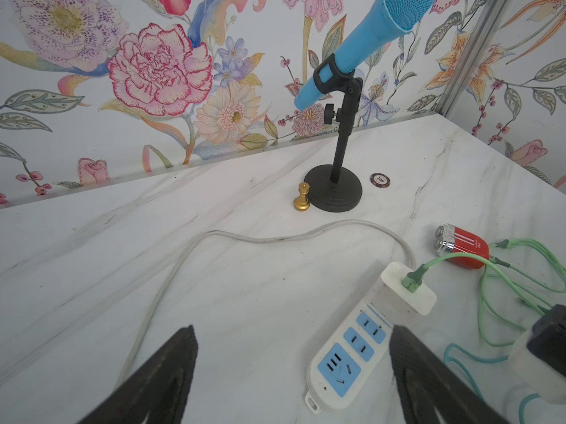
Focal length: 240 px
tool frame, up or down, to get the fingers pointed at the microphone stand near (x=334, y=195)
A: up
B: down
B: down
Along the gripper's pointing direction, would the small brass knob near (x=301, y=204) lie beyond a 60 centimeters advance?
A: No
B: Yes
A: No
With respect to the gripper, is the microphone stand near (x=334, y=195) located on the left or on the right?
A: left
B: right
B: right
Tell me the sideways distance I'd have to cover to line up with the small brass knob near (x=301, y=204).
right by 1.2 centimeters
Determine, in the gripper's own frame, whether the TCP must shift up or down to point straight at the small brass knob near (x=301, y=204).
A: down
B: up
A: down
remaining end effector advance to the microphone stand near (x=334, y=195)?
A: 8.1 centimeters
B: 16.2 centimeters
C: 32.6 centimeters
C: 32.6 centimeters
